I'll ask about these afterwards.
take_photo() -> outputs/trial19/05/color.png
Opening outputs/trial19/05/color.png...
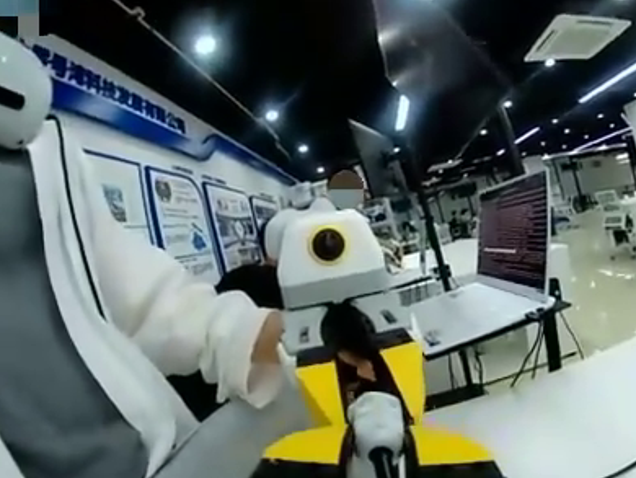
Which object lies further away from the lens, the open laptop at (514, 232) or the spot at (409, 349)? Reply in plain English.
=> When the open laptop at (514, 232) and the spot at (409, 349) are compared by camera distance, the farther is the open laptop at (514, 232).
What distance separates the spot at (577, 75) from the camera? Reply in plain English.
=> The spot at (577, 75) sits 3.36 m from the camera.
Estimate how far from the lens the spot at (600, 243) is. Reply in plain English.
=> From where the picture was taken, the spot at (600, 243) is about 3.89 m away.
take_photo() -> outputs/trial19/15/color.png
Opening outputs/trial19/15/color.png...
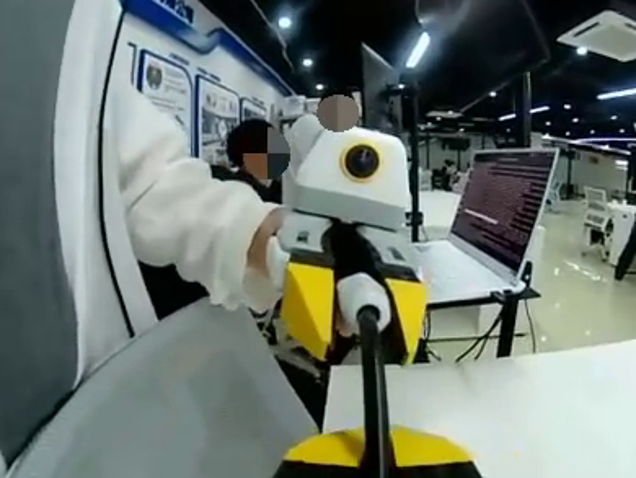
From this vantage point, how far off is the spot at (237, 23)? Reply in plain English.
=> The camera's distance to the spot at (237, 23) comes out to 2.86 m.
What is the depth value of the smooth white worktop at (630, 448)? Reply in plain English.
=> The smooth white worktop at (630, 448) sits 0.26 m from the camera.
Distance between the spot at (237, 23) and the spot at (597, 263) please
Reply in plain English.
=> The direct distance between the spot at (237, 23) and the spot at (597, 263) works out to 4.96 m.
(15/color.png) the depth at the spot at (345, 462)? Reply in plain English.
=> From the lens, the spot at (345, 462) is about 0.08 m away.
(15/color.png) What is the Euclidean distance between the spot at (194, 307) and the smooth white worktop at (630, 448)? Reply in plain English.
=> The distance separating the spot at (194, 307) and the smooth white worktop at (630, 448) is roughly 0.60 m.
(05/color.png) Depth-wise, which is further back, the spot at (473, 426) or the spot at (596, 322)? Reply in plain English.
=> Of the two, the spot at (473, 426) and the spot at (596, 322), the farther is the spot at (596, 322).
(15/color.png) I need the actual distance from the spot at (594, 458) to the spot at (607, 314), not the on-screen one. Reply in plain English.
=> A string stretched from the spot at (594, 458) to the spot at (607, 314) would measure 2.71 m.
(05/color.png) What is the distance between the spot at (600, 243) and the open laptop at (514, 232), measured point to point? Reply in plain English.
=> Going straight from the spot at (600, 243) to the open laptop at (514, 232) covers 4.99 m.
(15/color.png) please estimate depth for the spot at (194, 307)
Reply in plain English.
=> The estimated depth of the spot at (194, 307) from the camera is 0.35 m.
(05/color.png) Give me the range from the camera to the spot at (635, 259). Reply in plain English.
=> From where the picture was taken, the spot at (635, 259) is about 2.94 m away.
